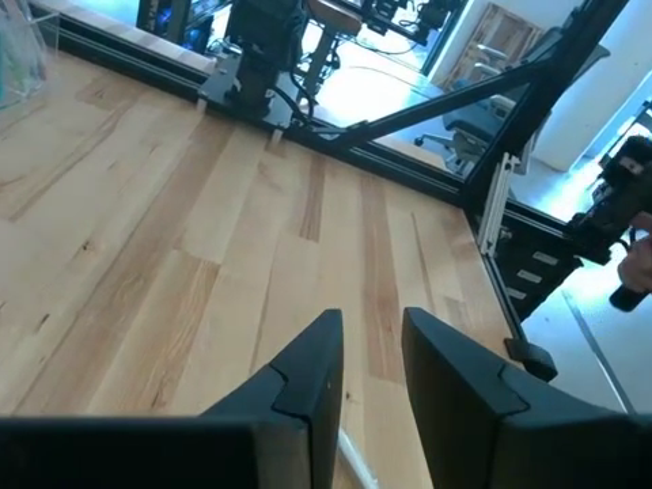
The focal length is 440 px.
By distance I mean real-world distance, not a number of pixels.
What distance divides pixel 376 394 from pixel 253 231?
7.77 inches

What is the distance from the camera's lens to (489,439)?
0.060 meters

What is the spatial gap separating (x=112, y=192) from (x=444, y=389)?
39.8 cm

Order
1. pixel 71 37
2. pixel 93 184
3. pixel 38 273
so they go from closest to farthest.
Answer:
pixel 38 273, pixel 93 184, pixel 71 37

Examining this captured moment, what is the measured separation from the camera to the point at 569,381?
6.132ft

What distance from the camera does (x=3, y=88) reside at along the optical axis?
43.1 centimetres

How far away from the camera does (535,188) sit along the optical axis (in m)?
3.416

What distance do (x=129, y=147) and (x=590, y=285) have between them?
2.934 m

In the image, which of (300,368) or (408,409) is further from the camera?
(408,409)

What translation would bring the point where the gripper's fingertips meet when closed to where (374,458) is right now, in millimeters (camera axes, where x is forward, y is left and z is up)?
(191, -20, -128)

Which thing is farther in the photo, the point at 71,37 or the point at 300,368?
the point at 71,37

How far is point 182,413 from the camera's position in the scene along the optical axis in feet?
0.901

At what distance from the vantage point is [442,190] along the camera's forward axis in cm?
66.9

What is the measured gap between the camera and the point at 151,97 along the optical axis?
0.569 m

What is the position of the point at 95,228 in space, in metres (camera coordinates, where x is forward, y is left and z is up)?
(0.363, 0.188, 0.013)

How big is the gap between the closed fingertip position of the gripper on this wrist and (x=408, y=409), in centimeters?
26.5

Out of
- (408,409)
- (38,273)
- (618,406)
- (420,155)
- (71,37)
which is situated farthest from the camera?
(618,406)

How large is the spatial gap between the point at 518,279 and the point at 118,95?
0.659 meters

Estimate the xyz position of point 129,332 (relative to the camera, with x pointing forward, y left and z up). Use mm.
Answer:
(303, 134, -60)

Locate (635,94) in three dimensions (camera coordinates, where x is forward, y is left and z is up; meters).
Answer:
(3.690, -2.657, 1.291)

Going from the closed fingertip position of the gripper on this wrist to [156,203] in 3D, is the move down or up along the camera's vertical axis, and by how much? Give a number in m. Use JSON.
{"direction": "up", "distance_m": 0.059}

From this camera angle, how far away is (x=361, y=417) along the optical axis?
1.056 ft

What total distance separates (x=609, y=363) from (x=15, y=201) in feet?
8.075

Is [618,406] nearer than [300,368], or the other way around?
[300,368]

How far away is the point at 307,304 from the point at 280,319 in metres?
0.034

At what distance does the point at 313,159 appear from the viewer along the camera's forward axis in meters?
0.613

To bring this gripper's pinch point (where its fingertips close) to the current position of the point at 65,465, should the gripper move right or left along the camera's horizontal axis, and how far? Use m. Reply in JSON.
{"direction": "left", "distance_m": 0.034}
